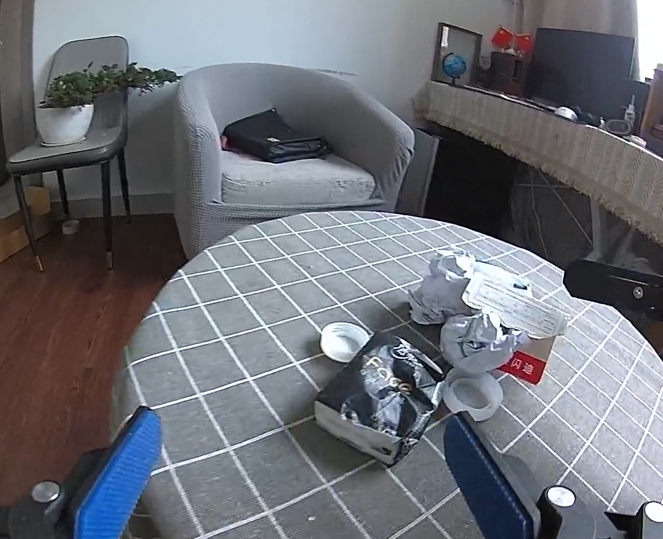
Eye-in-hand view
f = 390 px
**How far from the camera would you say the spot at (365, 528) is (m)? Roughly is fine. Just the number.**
0.15

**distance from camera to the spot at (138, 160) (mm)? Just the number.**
1475

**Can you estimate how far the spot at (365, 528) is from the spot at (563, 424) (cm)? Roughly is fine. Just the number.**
16

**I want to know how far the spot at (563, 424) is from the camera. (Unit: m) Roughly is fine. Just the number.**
0.22

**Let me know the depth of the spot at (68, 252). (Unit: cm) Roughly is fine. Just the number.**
128

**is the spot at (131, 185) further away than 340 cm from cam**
No.

